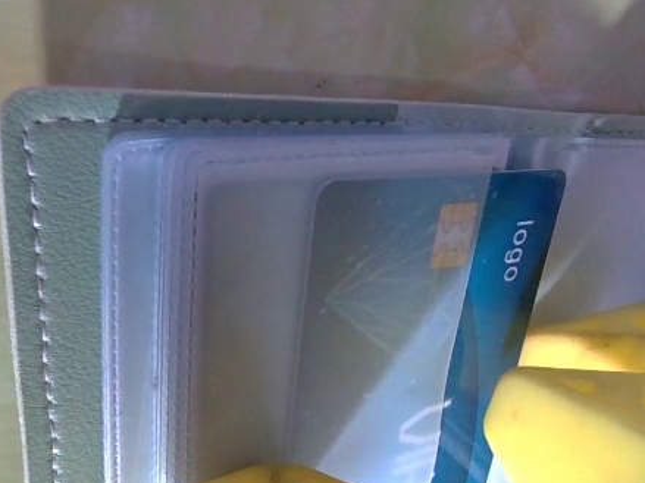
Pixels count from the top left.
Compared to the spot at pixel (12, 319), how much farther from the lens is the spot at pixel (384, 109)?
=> 2.3cm
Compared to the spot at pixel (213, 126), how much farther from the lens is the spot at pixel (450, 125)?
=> 2.5cm
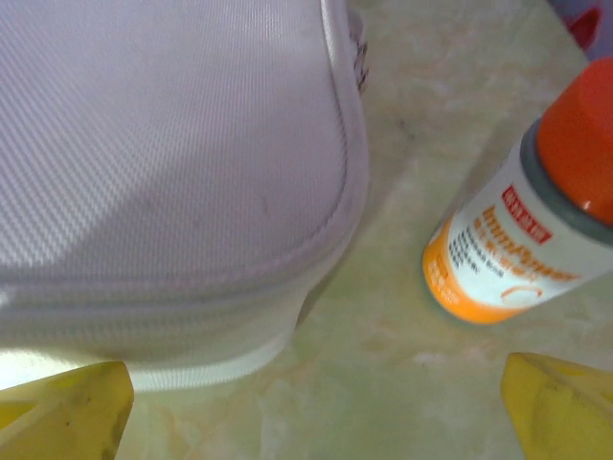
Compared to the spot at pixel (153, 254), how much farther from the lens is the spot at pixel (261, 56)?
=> 3.7cm
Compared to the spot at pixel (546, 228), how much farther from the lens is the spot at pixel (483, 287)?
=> 3.5cm
